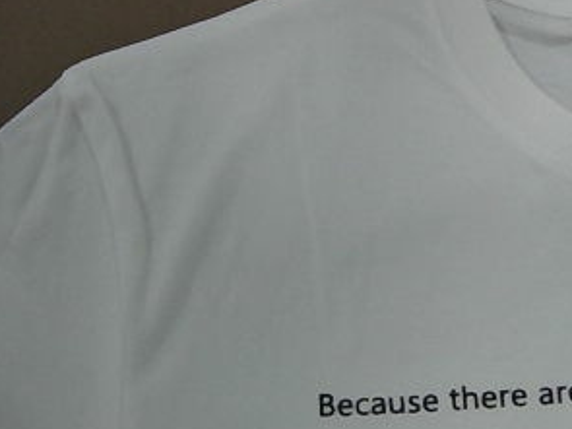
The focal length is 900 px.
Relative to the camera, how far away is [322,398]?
343mm

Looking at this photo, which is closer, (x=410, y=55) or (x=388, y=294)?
(x=388, y=294)

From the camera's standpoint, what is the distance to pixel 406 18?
0.377m

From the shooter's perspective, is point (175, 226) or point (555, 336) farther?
point (175, 226)

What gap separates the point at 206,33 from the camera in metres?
0.388

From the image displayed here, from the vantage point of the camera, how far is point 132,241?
0.369 m

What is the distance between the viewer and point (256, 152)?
37.2 centimetres

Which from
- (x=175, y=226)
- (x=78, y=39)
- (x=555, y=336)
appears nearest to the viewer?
(x=555, y=336)

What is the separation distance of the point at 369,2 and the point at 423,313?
13.5cm

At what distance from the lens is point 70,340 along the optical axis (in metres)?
0.362

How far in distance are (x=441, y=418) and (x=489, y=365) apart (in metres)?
0.027

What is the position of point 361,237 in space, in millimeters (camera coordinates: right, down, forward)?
(30, 9, 358)

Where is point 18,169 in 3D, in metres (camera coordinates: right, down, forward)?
(-0.110, -0.019, 0.383)

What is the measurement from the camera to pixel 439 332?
0.345m

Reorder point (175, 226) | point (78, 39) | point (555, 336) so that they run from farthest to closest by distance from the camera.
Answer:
point (78, 39)
point (175, 226)
point (555, 336)

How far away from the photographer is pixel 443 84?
0.369 metres

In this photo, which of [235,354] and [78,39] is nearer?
[235,354]

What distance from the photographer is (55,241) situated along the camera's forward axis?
0.373m

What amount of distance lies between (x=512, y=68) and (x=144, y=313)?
18.0cm

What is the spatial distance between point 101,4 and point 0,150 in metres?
0.076

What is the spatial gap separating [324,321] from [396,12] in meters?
0.135

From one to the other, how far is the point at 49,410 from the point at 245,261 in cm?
9.4

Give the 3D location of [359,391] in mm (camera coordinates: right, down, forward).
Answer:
(28, 67, 343)
